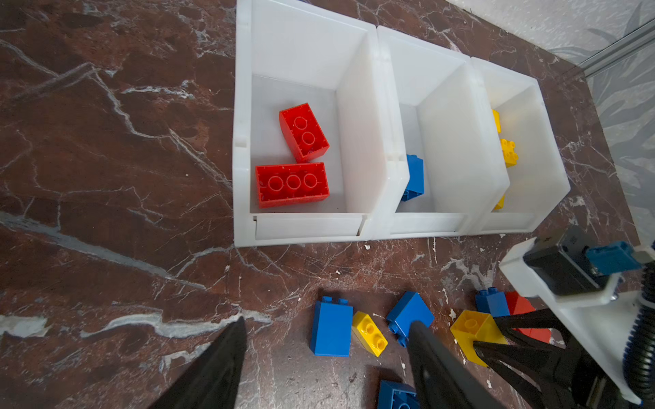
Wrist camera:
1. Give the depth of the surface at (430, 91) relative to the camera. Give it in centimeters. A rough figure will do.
About 29 cm
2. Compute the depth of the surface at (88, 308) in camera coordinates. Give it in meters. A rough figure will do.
About 0.16 m
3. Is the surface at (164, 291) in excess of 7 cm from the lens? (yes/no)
Yes
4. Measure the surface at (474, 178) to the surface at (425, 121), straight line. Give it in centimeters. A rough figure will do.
About 10 cm
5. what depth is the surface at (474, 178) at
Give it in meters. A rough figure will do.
About 0.24 m
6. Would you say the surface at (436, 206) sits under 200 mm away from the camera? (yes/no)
No
